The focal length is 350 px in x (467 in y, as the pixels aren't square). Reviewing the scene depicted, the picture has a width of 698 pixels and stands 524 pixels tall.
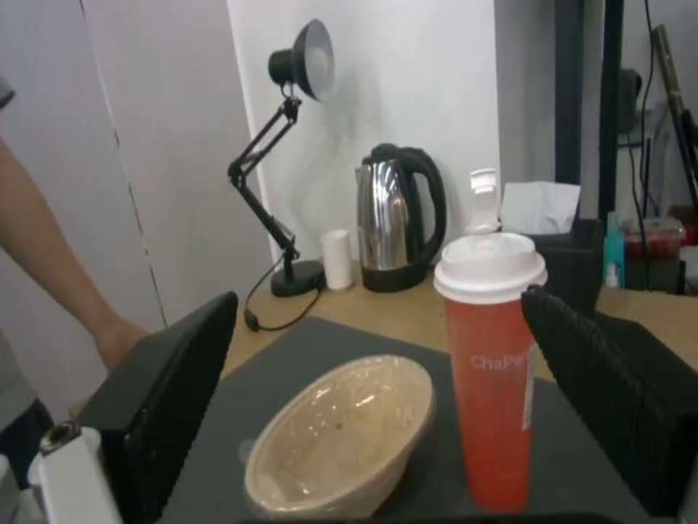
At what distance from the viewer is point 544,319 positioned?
110 mm

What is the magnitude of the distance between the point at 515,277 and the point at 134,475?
0.834ft

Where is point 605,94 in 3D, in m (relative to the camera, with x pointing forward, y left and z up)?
(1.052, -0.767, 0.384)

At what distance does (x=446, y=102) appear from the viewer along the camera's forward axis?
735 millimetres

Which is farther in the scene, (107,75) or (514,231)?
(107,75)

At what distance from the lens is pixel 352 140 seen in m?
0.932

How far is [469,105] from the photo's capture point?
0.705m

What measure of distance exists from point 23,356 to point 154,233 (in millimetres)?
422

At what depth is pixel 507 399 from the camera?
11.40 inches

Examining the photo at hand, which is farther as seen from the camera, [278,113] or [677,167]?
[677,167]

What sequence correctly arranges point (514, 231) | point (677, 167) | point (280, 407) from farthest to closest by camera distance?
1. point (677, 167)
2. point (514, 231)
3. point (280, 407)

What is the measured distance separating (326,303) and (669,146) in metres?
2.531

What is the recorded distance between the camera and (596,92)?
1.037 meters

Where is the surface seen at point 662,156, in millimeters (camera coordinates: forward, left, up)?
(2183, -1950, 507)

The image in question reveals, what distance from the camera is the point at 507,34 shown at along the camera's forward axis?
2.206ft

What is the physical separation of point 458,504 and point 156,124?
1147 mm

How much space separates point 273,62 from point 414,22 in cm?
30.5

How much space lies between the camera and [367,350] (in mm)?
603

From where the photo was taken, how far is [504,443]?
0.302m

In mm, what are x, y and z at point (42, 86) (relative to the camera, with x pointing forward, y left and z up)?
(937, 830, 358)

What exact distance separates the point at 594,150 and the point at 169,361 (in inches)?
52.37

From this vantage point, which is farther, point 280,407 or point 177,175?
point 177,175

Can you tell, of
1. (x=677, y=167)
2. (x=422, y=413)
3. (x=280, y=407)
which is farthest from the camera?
(x=677, y=167)
